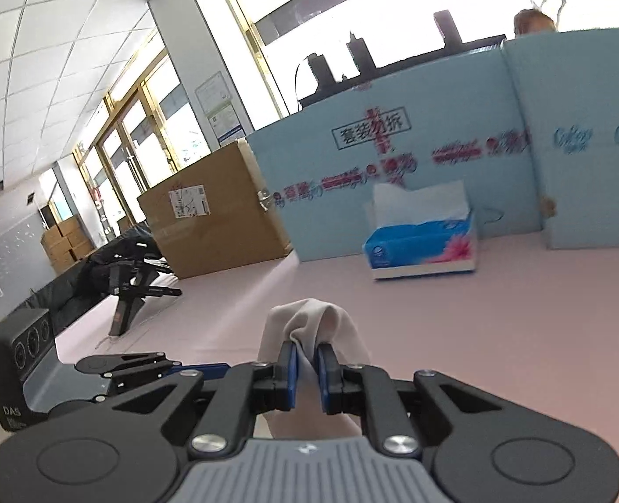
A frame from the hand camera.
Find the depth of the spot at pixel (380, 138). Report lengths in centimeters. Number only.
47.9
Between the spot at pixel (258, 179) and the spot at pixel (342, 496), which is nearer the lens?
spot at pixel (342, 496)
How far is the spot at pixel (252, 344) from me, looking through this camera in centimeters? Number only.
45.5
